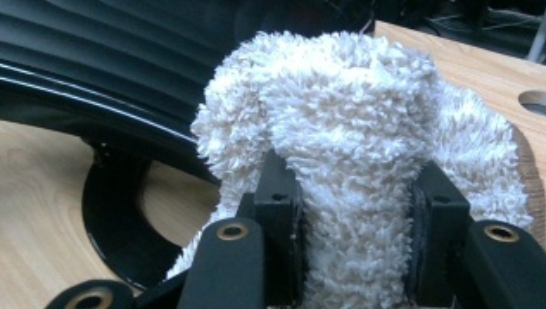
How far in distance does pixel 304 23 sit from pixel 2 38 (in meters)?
0.202

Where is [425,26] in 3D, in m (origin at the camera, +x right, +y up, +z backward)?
(0.753, 0.630, -1.787)

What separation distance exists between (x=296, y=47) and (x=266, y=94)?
0.068 feet

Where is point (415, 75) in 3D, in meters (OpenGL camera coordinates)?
(0.036, 0.020, -0.092)

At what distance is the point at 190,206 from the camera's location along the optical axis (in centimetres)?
32.2

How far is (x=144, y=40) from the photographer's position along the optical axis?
0.646 feet

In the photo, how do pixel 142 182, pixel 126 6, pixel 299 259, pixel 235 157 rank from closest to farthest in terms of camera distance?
pixel 299 259
pixel 235 157
pixel 126 6
pixel 142 182

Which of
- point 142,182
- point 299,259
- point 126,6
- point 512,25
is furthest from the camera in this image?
point 512,25

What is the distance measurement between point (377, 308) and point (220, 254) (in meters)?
0.041

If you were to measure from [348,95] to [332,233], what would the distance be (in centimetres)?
3.2

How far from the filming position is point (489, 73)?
16.91 inches

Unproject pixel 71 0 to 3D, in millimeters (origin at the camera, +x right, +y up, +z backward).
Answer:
(-103, 79, -203)

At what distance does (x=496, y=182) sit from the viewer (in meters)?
0.102

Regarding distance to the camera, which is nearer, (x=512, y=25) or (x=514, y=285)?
(x=514, y=285)

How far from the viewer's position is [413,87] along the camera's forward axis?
9.0 centimetres

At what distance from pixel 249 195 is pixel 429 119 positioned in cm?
5.1

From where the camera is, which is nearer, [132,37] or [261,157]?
[261,157]

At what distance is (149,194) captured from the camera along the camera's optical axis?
0.337m

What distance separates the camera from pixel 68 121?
16.1 centimetres

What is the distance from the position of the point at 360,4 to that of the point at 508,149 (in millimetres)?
289

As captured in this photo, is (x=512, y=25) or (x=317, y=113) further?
(x=512, y=25)

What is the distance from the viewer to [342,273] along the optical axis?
0.271 feet

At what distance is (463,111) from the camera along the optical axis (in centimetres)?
11.3
